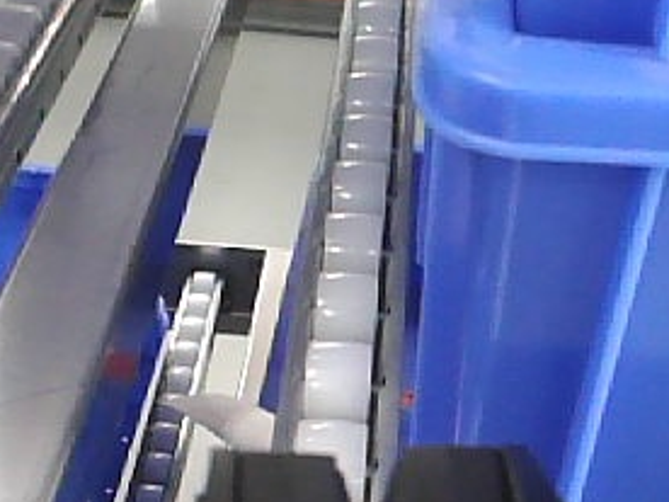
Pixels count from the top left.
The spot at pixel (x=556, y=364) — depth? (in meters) 0.257 m.
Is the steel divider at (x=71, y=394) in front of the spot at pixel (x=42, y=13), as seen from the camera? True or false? True.
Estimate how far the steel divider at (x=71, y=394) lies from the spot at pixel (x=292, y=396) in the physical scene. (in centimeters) 7.2 cm.
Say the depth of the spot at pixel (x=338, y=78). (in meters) 0.569 m.
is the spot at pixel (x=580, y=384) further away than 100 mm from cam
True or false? True.
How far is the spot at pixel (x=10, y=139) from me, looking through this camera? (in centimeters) 50.8 cm.
